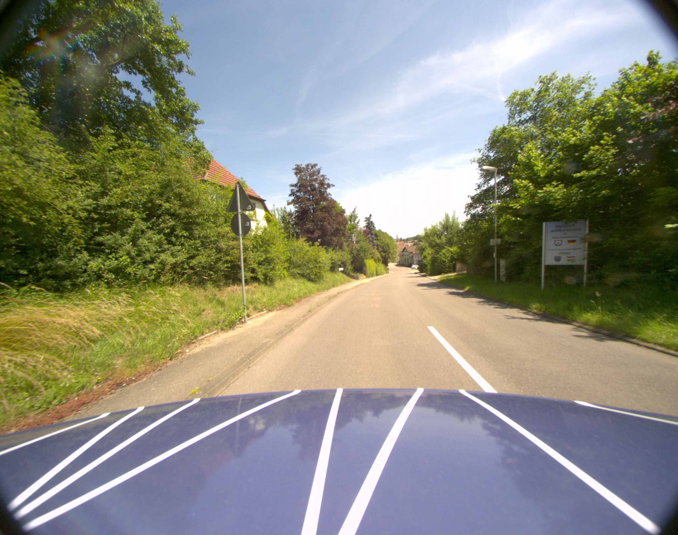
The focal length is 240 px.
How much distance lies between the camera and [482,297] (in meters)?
10.8

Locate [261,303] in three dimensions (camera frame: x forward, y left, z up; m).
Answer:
(8.24, 2.73, -1.16)

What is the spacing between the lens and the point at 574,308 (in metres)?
6.43

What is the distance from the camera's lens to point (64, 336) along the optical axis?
9.60 ft

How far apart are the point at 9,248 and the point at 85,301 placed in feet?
4.14

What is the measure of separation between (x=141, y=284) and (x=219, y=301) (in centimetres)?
223

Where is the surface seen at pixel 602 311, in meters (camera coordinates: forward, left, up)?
(5.77, -6.35, -1.01)

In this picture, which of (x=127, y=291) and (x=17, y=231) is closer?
(x=17, y=231)

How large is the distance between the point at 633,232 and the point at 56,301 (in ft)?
48.5

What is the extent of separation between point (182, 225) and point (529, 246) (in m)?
12.4

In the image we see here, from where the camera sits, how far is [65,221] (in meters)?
4.37

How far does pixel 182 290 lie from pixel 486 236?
16891 millimetres

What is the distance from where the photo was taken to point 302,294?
36.4ft

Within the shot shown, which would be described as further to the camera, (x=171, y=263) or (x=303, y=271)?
(x=303, y=271)

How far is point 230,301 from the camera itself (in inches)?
291

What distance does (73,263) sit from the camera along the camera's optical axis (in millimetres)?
4423

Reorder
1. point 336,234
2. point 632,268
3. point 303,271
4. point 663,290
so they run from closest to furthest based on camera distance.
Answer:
1. point 663,290
2. point 632,268
3. point 303,271
4. point 336,234

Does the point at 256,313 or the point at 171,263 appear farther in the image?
the point at 256,313

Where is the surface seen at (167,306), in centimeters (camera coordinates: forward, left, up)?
(497, 361, -76)

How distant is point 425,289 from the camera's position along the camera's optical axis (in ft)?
50.7

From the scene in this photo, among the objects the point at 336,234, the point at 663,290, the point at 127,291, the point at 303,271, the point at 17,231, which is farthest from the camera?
the point at 336,234

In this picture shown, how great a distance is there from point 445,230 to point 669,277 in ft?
90.8

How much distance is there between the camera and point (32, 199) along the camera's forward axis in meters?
3.48
